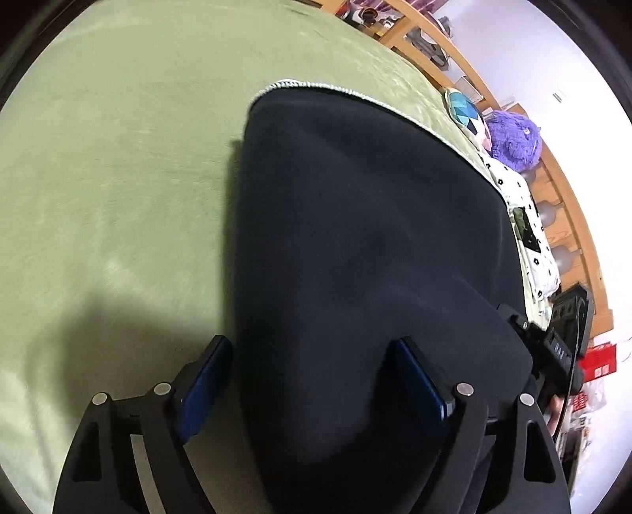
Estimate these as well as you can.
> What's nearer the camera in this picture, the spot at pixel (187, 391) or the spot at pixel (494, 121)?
the spot at pixel (187, 391)
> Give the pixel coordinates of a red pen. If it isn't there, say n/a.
n/a
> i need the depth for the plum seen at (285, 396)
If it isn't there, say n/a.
n/a
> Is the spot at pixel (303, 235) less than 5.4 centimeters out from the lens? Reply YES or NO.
NO
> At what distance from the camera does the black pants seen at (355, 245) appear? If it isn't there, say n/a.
11.0 centimeters
